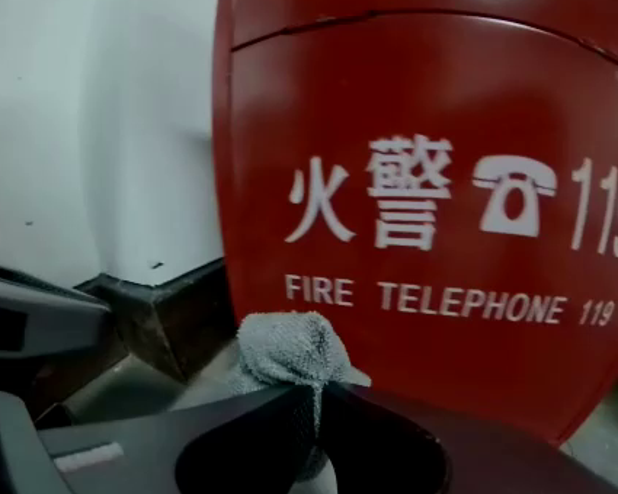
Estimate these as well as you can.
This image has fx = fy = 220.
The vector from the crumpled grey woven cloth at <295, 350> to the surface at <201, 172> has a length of 32.9 centimetres.
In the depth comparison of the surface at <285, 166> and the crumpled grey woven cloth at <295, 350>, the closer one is the crumpled grey woven cloth at <295, 350>.
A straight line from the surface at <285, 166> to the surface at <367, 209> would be 5.4 centimetres long.
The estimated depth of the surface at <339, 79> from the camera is 10.4 centimetres.
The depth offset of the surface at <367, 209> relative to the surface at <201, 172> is -20.9 centimetres.
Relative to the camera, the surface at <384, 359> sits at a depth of 13.4 centimetres.
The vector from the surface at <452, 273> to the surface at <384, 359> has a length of 7.5 centimetres.
